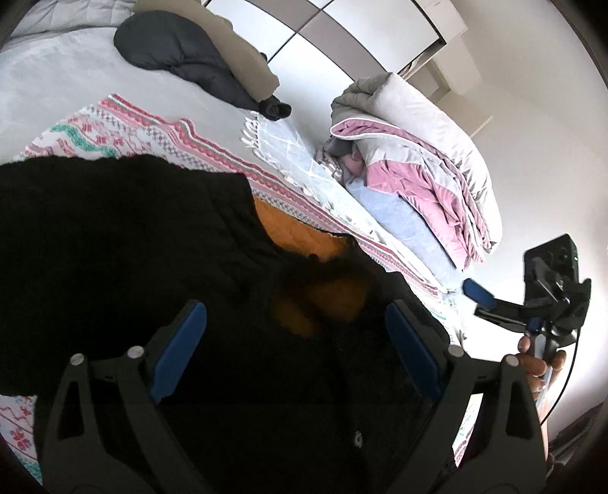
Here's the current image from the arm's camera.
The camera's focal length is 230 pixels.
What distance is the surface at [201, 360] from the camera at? 0.124 meters
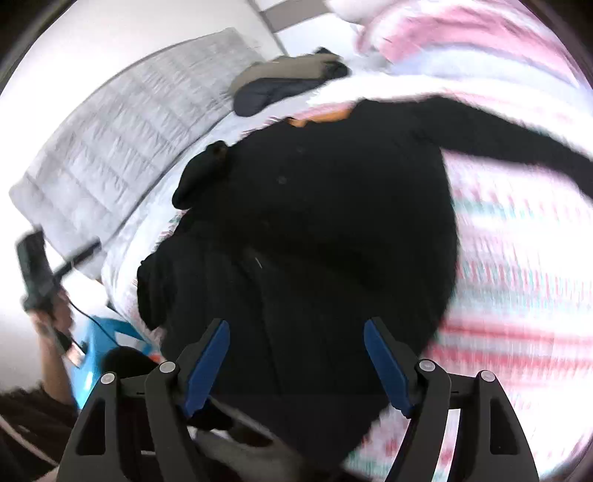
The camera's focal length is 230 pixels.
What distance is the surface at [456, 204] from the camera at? 0.223 meters
